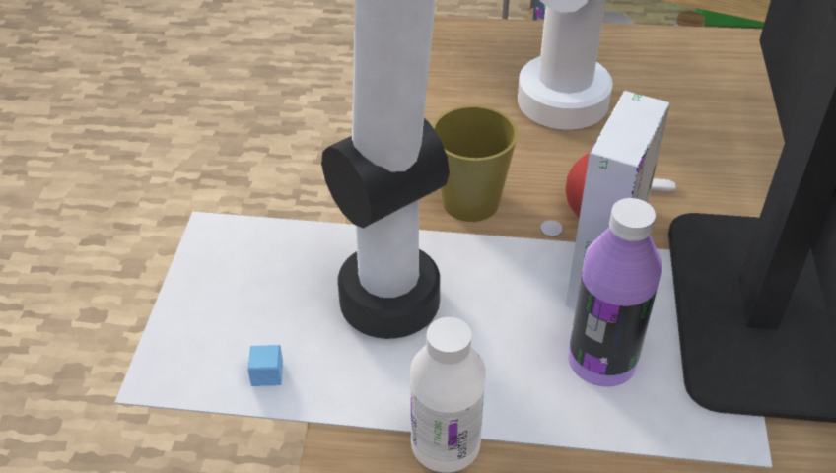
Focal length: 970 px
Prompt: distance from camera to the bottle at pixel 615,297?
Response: 70.2 cm

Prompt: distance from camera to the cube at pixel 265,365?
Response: 76.3 cm

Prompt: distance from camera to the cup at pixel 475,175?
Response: 86.1 cm

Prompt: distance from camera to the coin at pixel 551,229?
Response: 90.4 cm

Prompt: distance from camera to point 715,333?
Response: 80.2 cm

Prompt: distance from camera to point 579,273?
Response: 80.3 cm

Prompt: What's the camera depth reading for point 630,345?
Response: 74.3 cm

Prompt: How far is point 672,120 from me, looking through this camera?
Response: 102.1 cm

